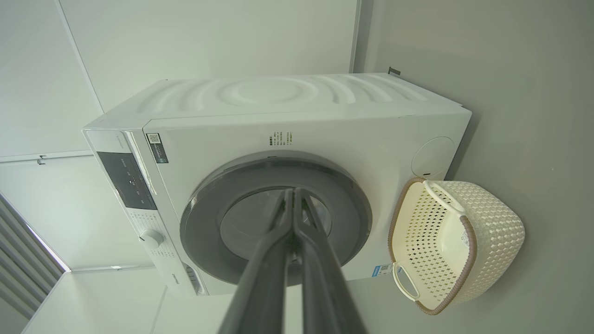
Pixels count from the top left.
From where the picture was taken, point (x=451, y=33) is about twenty-one inches away.
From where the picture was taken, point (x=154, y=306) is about forty-eight inches away.
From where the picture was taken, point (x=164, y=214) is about nineteen inches away.
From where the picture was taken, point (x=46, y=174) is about forty inches away.
